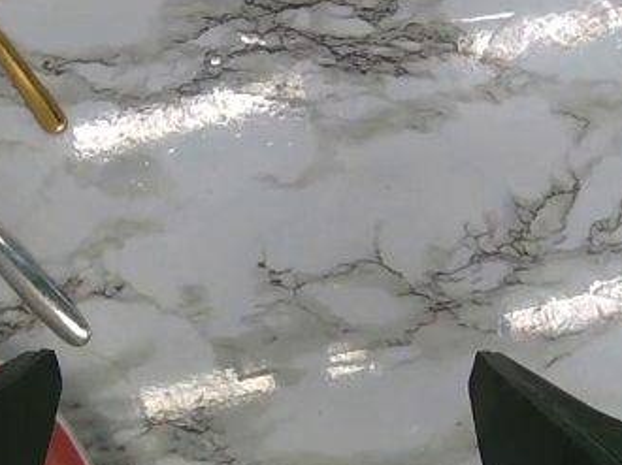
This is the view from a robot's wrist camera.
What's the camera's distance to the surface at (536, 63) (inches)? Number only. 13.0
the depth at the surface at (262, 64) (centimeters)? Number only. 32.6
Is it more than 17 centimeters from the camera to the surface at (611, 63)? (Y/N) Y.
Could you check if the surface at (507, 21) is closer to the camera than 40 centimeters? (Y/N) Y.
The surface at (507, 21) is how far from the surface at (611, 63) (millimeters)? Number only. 50
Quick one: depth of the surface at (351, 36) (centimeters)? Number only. 32.6
